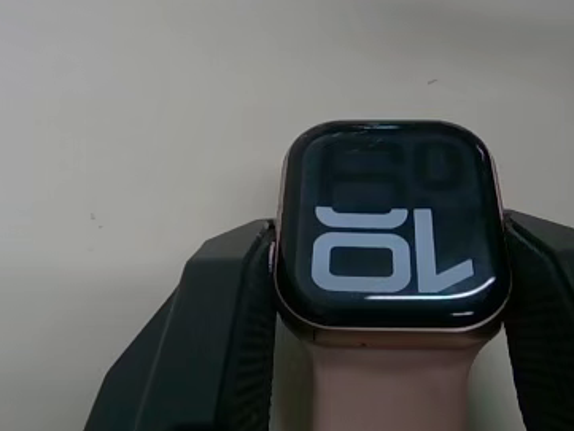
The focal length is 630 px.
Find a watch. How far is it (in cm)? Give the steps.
Location: (393, 279)
Opposite edges: (301, 338), (490, 338)
Span in pixels = 490 - 301 = 189 px
True span ≈ 2.6 cm
Distance from the camera = focal length * true span / span in pixels = 630 * 2.6 / 189 = 8.7 cm
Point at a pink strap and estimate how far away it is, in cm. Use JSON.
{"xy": [390, 406], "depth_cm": 8.7}
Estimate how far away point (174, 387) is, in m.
0.061
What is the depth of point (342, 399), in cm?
8.8
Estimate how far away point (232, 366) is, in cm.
6.4
